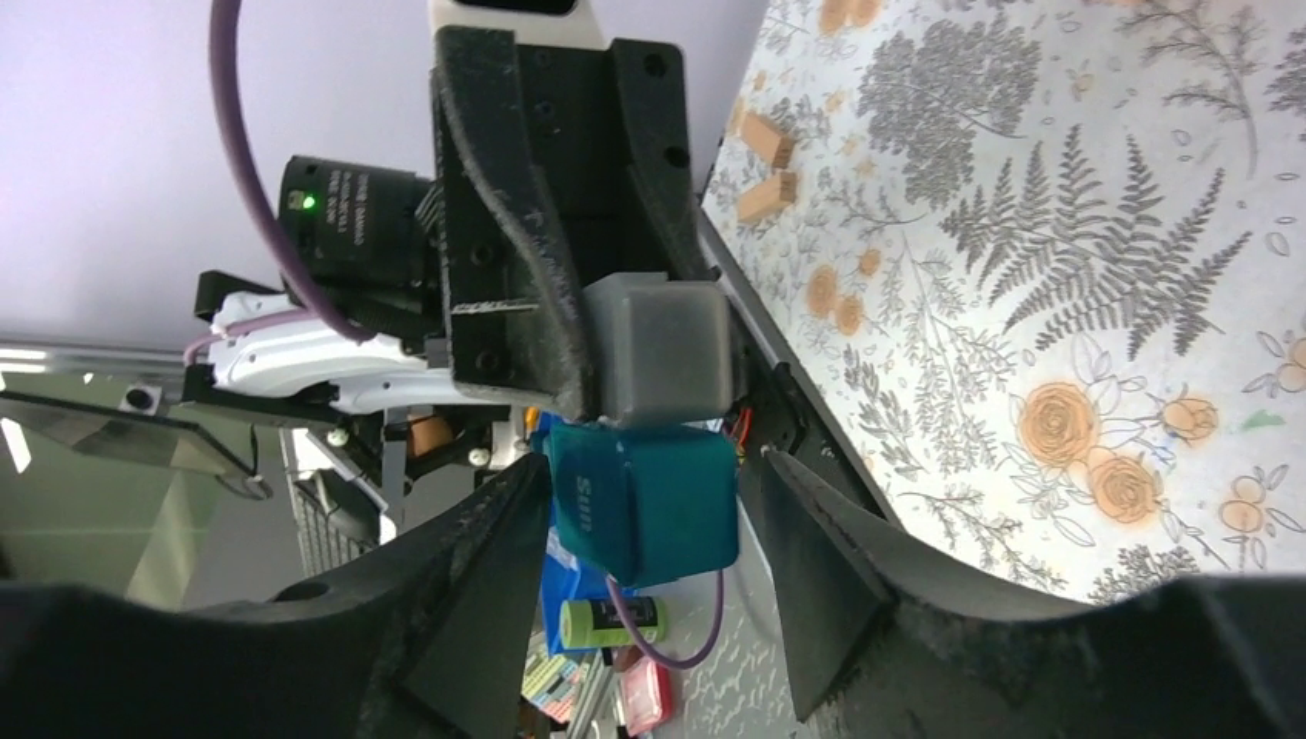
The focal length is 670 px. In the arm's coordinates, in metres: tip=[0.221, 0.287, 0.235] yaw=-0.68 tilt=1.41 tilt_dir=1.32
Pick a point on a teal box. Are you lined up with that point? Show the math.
Teal box: at (646, 481)
Where the gripper would land, going straight down: (1284, 482)
Error right in the picture ≈ 0.027 m, ignoring height (the point only appears left of the landing spot because of the viewpoint)
Error up in the picture ≈ -0.006 m
Picture right, in the arm's axes = (cos(yaw), sin(yaw)) = (cos(-0.68), sin(-0.68)) = (0.778, -0.629)
Picture up, in the arm's axes = (-sin(yaw), cos(yaw)) = (0.629, 0.778)
Move = error right × picture right + error up × picture up = 0.027 × (0.778, -0.629) + (-0.006) × (0.629, 0.778) = (0.017, -0.022) m
Target = tip + move = (0.221, 0.287) + (0.017, -0.022) = (0.238, 0.265) m
Distance to move = √(0.017² + (-0.022)²) = 0.028 m
Lined up (within 0.02 m)? 0.028 ≥ 0.02, so no
